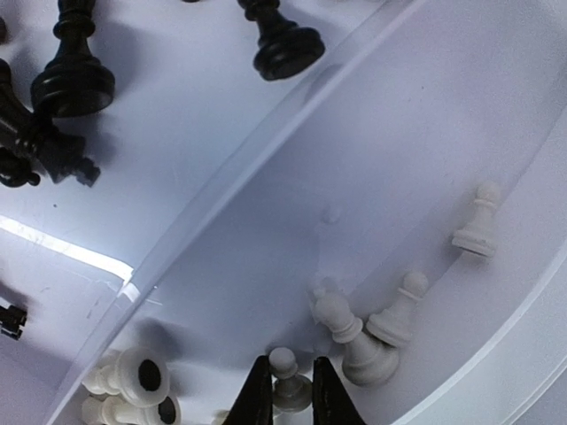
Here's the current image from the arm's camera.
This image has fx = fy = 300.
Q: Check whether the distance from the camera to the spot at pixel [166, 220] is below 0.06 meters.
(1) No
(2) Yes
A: 1
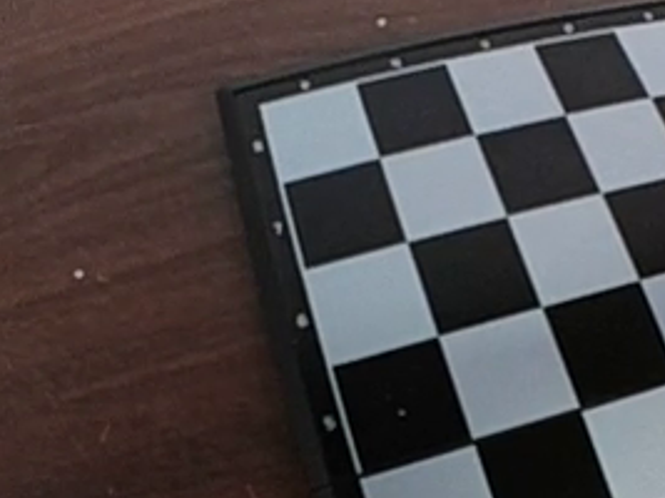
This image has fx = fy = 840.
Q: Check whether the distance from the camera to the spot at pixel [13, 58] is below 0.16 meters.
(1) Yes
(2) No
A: 2
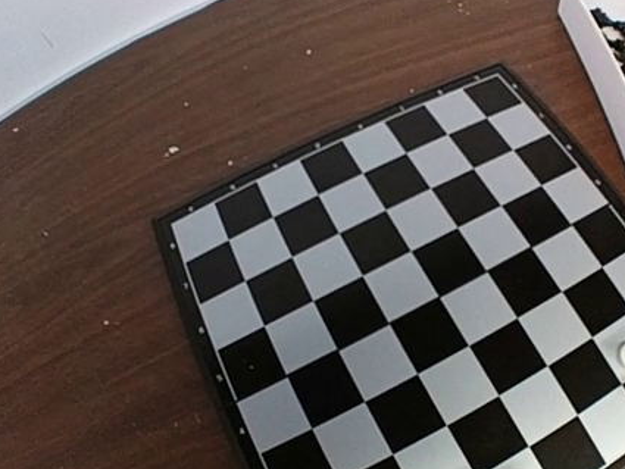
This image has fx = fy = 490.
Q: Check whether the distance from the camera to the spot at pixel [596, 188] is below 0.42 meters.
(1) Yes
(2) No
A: 1
